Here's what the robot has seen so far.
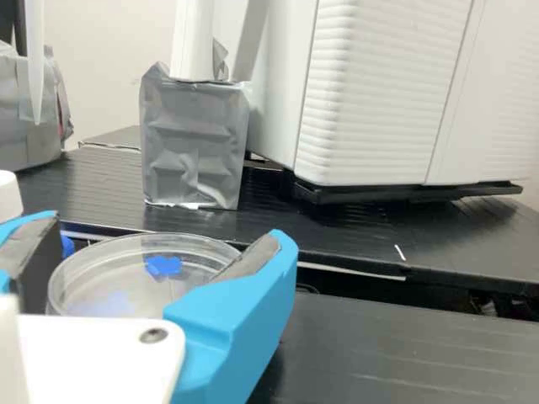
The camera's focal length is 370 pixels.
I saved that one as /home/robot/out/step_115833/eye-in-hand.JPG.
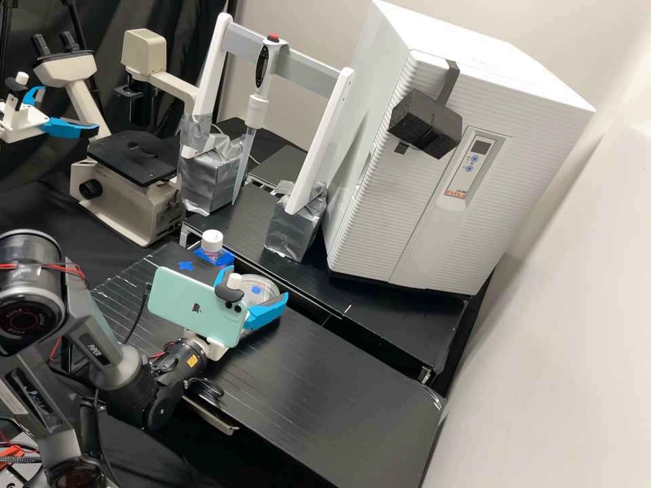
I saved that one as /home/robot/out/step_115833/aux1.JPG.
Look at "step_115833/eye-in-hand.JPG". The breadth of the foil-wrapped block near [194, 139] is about 0.093 metres.
